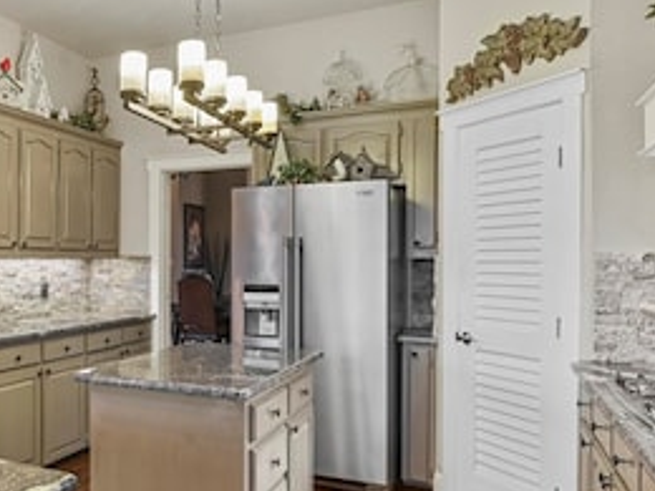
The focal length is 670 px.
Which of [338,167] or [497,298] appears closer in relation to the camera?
[497,298]

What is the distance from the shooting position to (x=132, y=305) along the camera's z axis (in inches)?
215

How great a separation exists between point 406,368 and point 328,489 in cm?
88

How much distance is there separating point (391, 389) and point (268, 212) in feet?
4.27

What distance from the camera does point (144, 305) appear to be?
546 centimetres

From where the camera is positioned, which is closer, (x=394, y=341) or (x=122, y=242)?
(x=394, y=341)

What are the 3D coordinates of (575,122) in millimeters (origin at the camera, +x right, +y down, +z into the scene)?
(1037, -550, 3458)

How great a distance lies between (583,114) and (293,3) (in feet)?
7.14

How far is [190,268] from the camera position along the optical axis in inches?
298

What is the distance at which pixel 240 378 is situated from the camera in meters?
2.47

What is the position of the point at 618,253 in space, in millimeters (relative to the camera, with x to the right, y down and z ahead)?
(1175, 40, 3353)

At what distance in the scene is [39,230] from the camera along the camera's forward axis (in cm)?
440

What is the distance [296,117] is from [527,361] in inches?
86.1

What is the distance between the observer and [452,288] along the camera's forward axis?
4000mm

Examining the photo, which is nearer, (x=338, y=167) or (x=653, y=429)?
(x=653, y=429)

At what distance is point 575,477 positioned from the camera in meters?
3.38

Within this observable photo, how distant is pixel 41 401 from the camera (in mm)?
3929

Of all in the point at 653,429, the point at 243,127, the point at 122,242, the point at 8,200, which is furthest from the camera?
the point at 122,242

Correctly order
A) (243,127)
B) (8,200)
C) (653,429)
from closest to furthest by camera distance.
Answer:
(653,429)
(243,127)
(8,200)

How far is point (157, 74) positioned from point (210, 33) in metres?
2.60

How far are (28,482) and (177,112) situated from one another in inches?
86.0

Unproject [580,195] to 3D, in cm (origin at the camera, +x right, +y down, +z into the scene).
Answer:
(106, -22, 344)

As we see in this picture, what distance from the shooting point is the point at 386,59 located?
16.4ft
